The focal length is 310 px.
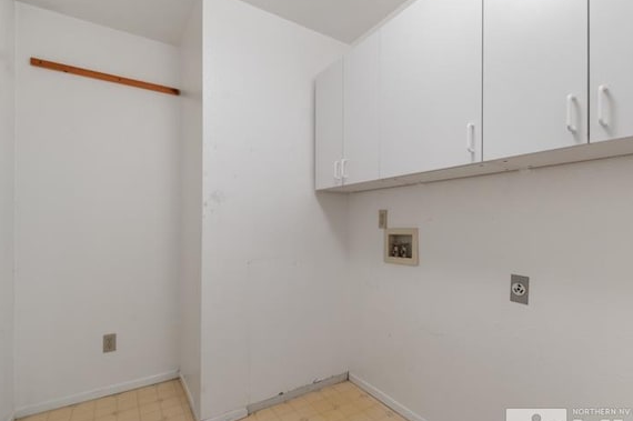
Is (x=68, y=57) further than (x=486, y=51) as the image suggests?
Yes

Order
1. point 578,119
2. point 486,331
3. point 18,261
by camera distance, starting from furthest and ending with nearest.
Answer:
point 18,261, point 486,331, point 578,119

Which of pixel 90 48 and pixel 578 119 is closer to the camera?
pixel 578 119

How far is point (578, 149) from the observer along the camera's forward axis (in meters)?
0.97

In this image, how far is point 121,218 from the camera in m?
2.14

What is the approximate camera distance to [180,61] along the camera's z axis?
2.33m

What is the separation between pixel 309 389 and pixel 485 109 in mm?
1953

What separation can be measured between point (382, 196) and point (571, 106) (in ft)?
3.79

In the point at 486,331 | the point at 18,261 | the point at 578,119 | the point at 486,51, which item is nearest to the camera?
the point at 578,119

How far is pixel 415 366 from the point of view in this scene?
5.68ft

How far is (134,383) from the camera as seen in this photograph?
2.12m

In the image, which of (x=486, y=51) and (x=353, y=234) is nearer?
(x=486, y=51)

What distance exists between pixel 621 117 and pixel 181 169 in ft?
7.59

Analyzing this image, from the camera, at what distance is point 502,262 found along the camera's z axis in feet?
4.48

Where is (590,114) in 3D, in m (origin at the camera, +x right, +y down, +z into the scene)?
(0.80, -0.28, 0.88)

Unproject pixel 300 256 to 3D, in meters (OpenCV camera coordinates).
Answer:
(-0.10, 0.31, 2.04)

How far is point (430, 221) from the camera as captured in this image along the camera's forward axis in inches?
66.7

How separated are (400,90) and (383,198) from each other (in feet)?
2.33

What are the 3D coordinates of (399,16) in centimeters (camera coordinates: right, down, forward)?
(40, -93, 149)

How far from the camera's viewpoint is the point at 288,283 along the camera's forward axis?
1.99 m

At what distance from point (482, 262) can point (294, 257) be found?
1105 mm

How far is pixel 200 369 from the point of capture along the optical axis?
1700 millimetres

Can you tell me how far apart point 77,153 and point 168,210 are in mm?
636
